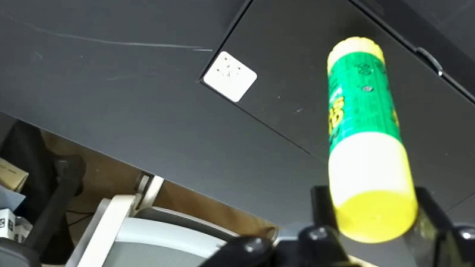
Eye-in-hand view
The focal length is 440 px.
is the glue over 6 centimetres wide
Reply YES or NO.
NO

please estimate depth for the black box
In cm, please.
25.7 centimetres

